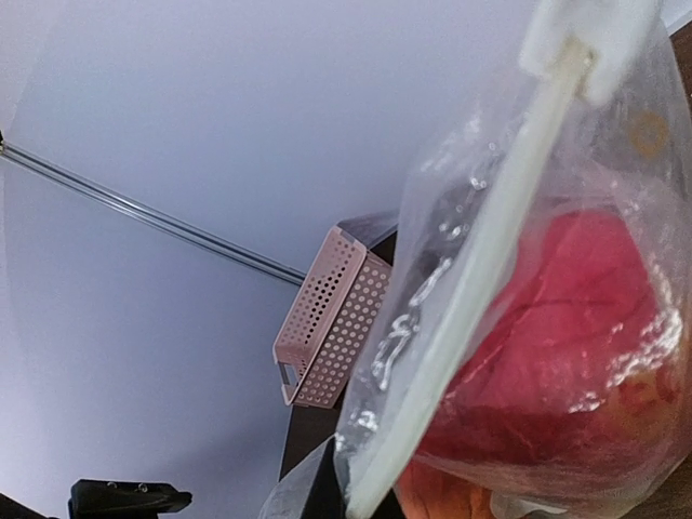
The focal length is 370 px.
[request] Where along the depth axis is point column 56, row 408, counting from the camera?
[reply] 20.7 inches
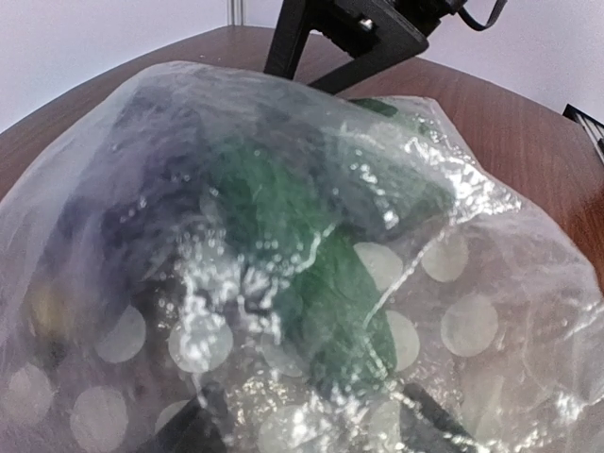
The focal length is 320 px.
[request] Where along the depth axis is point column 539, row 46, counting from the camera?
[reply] 14.1 inches
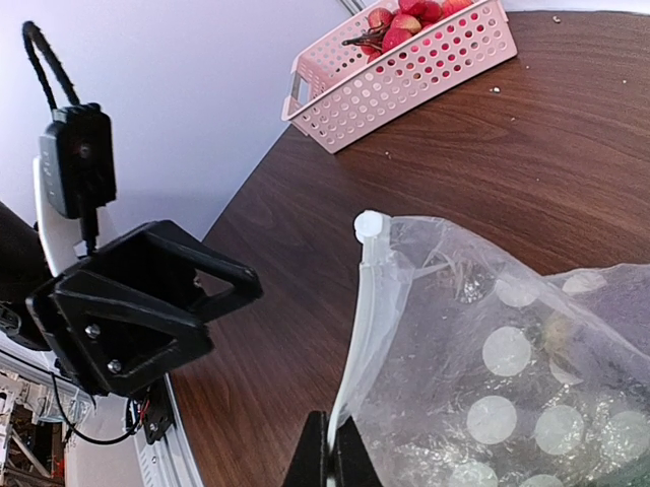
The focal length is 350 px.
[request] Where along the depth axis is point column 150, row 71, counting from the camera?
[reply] 18.8 inches
